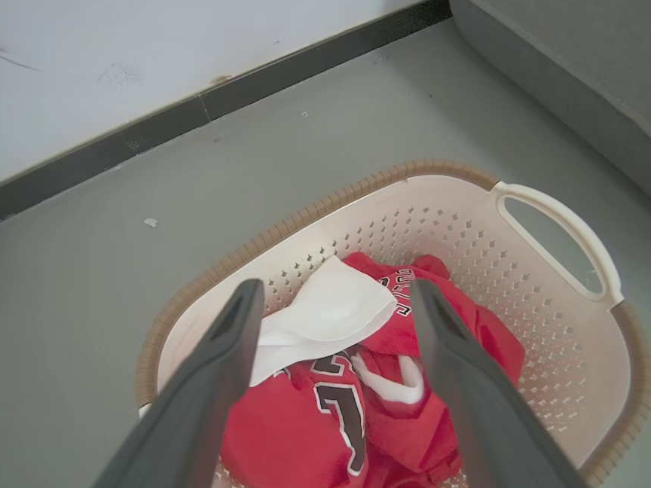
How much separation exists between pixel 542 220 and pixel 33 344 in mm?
601

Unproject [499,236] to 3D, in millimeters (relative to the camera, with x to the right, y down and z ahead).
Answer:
(142, -5, 290)

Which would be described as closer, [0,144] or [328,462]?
[328,462]

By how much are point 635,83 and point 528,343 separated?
267mm

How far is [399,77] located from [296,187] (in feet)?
0.827

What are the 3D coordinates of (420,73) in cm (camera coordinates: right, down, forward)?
(14.9, -26.5, 55.9)

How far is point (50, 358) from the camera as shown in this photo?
40.0 cm

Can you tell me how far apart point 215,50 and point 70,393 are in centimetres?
41.9

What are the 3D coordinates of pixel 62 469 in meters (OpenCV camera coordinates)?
(-0.249, 0.215, 0.351)

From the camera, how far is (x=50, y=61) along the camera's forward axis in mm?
375

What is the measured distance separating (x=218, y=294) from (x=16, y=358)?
308 millimetres

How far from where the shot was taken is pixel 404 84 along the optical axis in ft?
1.801

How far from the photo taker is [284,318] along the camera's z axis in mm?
265

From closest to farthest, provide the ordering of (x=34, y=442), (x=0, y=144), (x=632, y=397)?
(x=632, y=397)
(x=34, y=442)
(x=0, y=144)

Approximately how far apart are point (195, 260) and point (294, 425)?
265mm

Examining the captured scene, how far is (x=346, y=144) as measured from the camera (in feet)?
1.647

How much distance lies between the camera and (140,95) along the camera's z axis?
1.487 ft

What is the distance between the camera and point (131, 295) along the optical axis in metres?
0.425

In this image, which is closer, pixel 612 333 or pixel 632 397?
pixel 632 397

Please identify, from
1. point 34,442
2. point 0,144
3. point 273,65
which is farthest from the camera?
point 273,65

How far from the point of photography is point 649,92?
1.032ft

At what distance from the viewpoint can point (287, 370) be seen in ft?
0.828

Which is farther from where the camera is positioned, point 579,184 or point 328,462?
point 579,184
